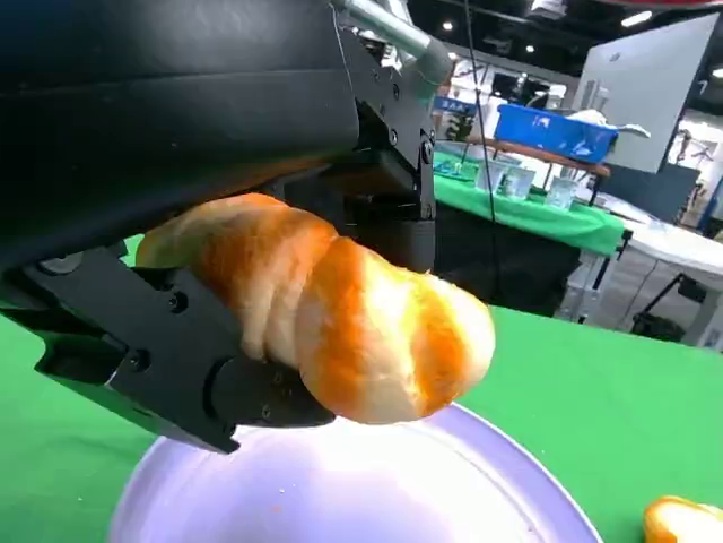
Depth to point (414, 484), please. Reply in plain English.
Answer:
22 cm from the camera.
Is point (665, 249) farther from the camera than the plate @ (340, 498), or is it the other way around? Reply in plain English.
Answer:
Point (665, 249) is more distant.
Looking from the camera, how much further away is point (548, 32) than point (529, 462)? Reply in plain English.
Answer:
It's 347 cm deeper.
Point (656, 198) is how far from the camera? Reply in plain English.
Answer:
The depth is 153 cm.
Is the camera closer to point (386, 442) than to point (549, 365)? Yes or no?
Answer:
yes
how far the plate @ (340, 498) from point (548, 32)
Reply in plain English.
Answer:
It comes to 437 cm.
